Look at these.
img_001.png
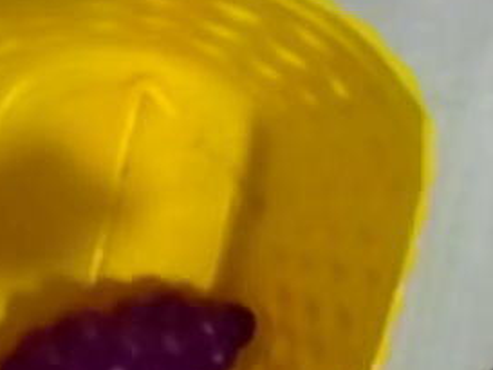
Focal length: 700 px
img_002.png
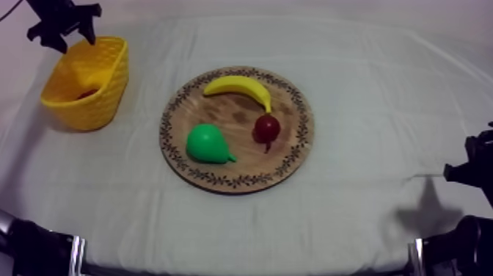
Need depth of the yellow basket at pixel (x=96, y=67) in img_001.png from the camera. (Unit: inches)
about 12.3in

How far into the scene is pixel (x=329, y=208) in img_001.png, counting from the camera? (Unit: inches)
about 10.8in

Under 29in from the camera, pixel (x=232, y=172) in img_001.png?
yes

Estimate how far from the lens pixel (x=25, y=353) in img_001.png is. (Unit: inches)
about 10.7in

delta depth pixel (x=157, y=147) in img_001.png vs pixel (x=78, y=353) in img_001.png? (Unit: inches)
about 2.0in

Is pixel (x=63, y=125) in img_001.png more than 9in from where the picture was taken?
yes

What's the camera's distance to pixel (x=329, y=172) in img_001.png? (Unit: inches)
about 10.9in

